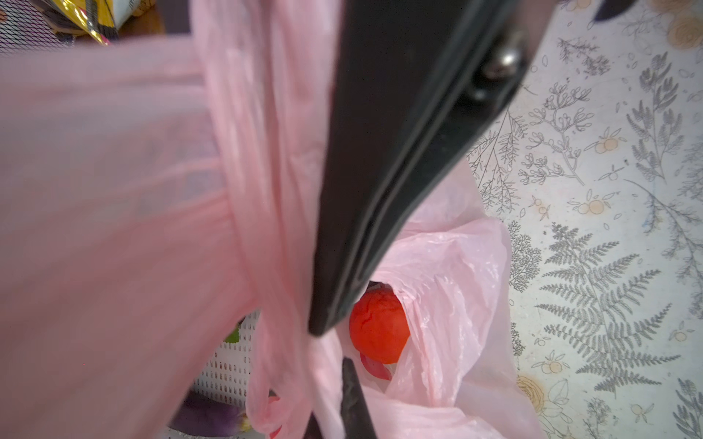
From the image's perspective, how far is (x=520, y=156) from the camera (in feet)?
0.869

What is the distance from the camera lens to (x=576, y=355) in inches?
9.64

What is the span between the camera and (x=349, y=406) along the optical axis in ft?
0.226

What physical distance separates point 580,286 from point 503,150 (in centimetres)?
15.0

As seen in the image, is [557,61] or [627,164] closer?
[627,164]

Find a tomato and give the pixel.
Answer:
(378, 330)

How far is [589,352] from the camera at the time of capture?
0.242m

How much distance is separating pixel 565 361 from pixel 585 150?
0.656ft

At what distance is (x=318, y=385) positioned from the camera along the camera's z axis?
0.074 meters

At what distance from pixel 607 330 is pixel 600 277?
0.048 metres

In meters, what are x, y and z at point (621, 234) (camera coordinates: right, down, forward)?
(0.270, 0.003, 0.235)

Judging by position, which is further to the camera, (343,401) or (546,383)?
(546,383)

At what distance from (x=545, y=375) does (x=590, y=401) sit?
0.131 ft

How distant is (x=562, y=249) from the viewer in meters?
0.250

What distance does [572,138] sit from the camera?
0.250 meters

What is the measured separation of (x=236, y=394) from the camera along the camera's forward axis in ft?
1.227

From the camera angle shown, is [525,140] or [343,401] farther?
[525,140]

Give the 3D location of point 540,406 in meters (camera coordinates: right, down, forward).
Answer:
(0.208, 0.170, 0.254)
